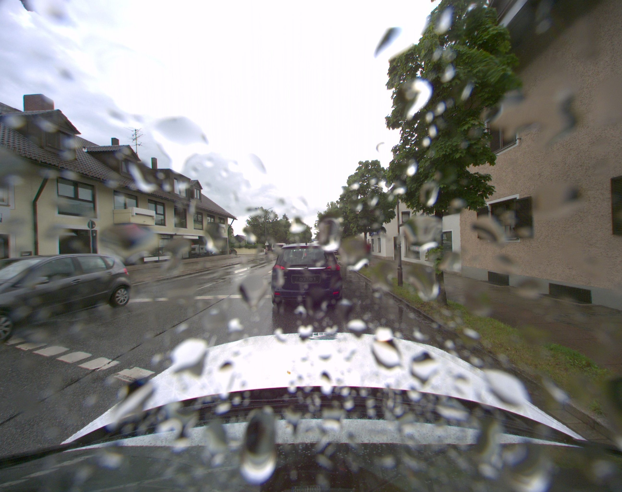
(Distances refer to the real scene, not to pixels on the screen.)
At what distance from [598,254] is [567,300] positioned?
3.81 ft

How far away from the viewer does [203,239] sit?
30035 mm

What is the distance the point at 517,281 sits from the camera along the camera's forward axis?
7.18m

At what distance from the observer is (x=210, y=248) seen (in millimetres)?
36581

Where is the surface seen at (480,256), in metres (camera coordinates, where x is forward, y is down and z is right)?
(8.88, 0.45, 6.30)

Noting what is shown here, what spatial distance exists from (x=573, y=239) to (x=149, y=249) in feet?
93.8

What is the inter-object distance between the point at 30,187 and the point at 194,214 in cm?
1608

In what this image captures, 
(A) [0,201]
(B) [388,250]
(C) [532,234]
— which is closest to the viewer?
(C) [532,234]

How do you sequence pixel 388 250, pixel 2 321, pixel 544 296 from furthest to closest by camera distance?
pixel 388 250 > pixel 544 296 > pixel 2 321

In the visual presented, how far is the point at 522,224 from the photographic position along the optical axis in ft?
22.4

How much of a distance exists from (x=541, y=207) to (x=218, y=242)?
37078mm

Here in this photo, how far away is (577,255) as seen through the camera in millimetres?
5430

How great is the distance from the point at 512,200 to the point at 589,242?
249 centimetres

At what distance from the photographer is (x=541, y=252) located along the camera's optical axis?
6365mm

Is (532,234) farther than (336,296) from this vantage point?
Yes

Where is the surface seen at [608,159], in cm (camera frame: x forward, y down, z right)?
(477, -172, 601)

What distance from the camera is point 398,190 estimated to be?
19.5ft

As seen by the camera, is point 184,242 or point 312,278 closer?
point 312,278

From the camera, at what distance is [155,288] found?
8.15 metres

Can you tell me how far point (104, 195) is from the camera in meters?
16.1

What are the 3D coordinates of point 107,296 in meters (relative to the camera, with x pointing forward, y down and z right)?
(6.20, 1.37, -5.54)

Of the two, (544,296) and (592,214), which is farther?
(544,296)

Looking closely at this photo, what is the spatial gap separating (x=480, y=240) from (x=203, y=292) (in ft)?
34.1
